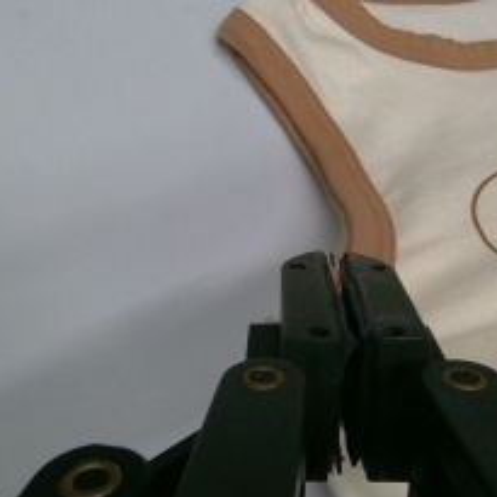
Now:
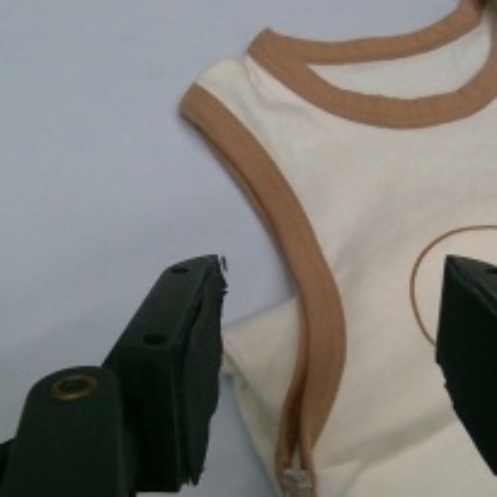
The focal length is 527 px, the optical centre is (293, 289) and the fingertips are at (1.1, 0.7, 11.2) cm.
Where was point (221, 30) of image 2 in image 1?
out of view
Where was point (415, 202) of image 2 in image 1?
[475, 137]
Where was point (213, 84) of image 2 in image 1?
[257, 10]
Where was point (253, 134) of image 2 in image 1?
[296, 66]
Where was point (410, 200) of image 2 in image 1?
[469, 135]
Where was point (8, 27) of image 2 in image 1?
out of view
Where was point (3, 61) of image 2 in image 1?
out of view
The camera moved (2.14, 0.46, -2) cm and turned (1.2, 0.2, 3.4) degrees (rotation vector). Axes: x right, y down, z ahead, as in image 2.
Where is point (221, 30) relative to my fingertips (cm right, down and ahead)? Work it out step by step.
In image 1: out of view, so can't triangulate
Depth by eye: about 21.2 cm
Right of the camera = (x - centre x) * depth / focal length = (221 - 293) * 21.2 / 527 = -2.9 cm
Down from the camera = (y - centre y) * depth / focal length = (30 - 289) * 21.2 / 527 = -10.4 cm
Offset = (right, down, depth) - fingertips = (-2.9, -10.4, 21.2) - (1.1, 0.7, 11.2) = (-4.0, -11.1, 10.0) cm
Would the fingertips close on that exact spot? no
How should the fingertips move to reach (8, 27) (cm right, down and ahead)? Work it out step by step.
In image 1: out of view, so can't triangulate
Depth by eye: about 19.5 cm
Right of the camera: about -10.7 cm
Down from the camera: about -9.8 cm
Offset = (right, down, depth) - fingertips = (-10.7, -9.8, 19.5) - (1.1, 0.7, 11.2) = (-11.8, -10.5, 8.3) cm
Would the fingertips close on that exact spot? no
